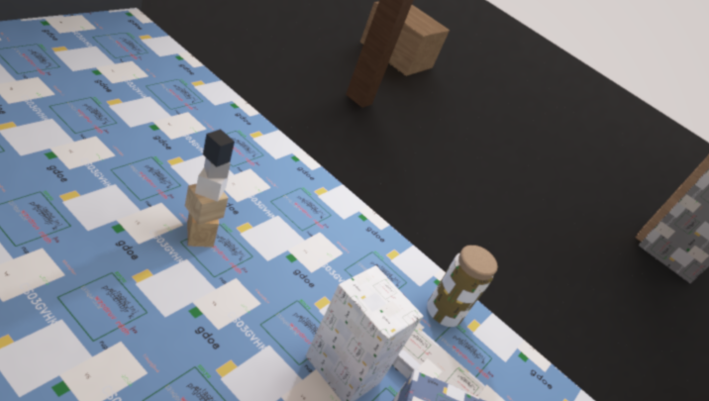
Estimate, in the real 3D scene, the distance from the spot at (123, 30) to the jar @ (461, 285). I need it in millimeters. Just the number. 909
Estimate, in the real 3D scene, the distance from the spot at (360, 301) to the block @ (210, 186). I need it in millimeters. Just the number. 282
Estimate, in the real 3D scene, the distance from the spot at (231, 306) to the spot at (155, 121). I need it in millimeters. Just the number. 426
Estimate, in the real 3D scene, the distance from the spot at (436, 397) to the spot at (474, 392). I need it in millimeters. Just the number. 222
